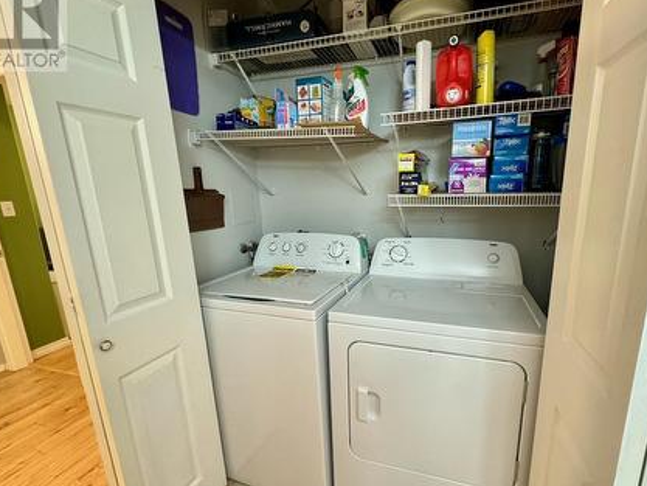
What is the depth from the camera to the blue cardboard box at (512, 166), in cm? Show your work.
Edges: (491, 166), (528, 165)
Physical span parallel to the image plane ≈ 16.5 cm
Span in the image = sqrt((528 - 491)^2 + (166 - 165)^2) = 37 px
Focal length ≈ 330 px
Distance from the camera = focal length * physical span / span in the image = 330 * 16.5 / 37 = 147.2 cm
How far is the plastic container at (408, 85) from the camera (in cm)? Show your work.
Edges: (408, 59), (408, 110)
Physical span parallel to the image plane ≈ 23.9 cm
Span in the image = 110 - 59 = 51 px
Distance from the camera = focal length * physical span / span in the image = 330 * 23.9 / 51 = 154.6 cm
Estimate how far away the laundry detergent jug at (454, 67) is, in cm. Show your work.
Edges: (454, 35), (454, 106)
Physical span parallel to the image plane ≈ 30.7 cm
Span in the image = 106 - 35 = 71 px
Distance from the camera = focal length * physical span / span in the image = 330 * 30.7 / 71 = 142.7 cm
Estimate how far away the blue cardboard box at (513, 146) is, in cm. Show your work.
Edges: (493, 147), (529, 146)
Physical span parallel to the image plane ≈ 16.2 cm
Span in the image = sqrt((529 - 493)^2 + (147 - 146)^2) = 36 px
Distance from the camera = focal length * physical span / span in the image = 330 * 16.2 / 36 = 148.5 cm
